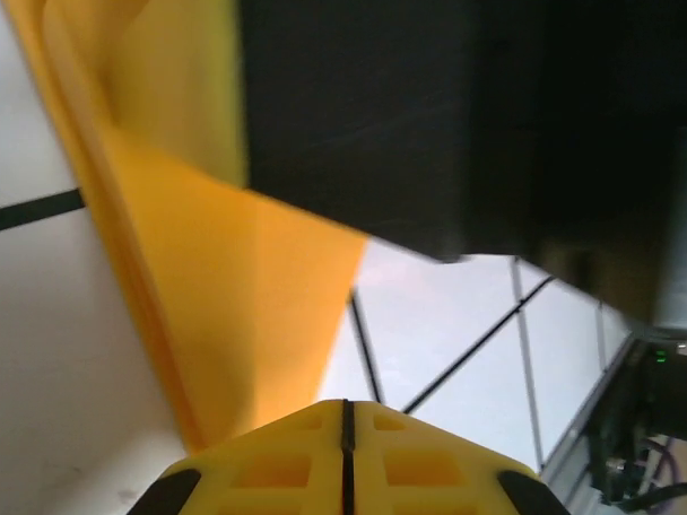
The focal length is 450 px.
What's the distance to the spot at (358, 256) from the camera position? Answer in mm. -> 138
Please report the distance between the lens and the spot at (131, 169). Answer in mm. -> 90
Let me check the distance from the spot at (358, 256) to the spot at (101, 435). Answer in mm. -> 81
